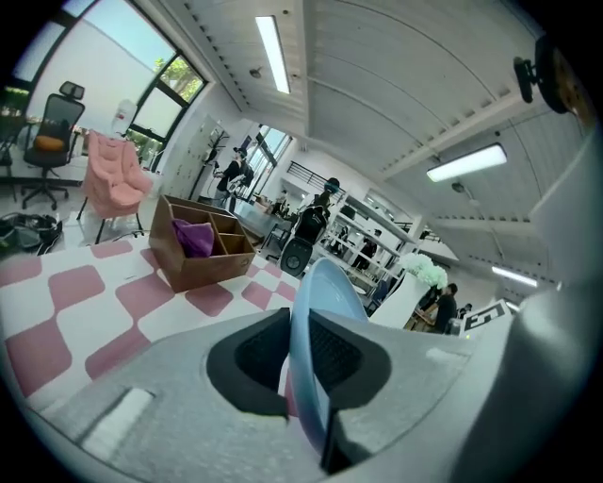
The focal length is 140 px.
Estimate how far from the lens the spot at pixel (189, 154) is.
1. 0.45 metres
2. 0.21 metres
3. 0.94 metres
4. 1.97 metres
4.
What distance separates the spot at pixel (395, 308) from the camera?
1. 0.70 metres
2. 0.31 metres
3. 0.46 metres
2.
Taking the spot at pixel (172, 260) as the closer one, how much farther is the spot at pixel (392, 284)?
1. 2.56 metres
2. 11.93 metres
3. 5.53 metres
1.
